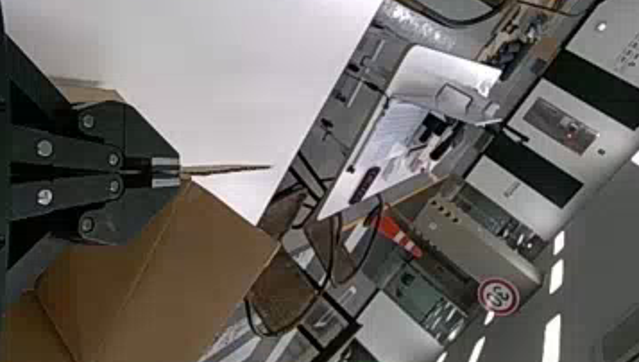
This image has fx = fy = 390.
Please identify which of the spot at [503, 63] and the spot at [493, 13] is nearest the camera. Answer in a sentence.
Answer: The spot at [493, 13] is in front.
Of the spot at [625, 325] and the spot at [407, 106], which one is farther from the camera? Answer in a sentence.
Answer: It would be the spot at [625, 325].
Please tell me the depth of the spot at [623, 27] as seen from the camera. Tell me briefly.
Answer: Close to 728 cm.
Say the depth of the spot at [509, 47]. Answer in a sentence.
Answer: It's 439 cm away.
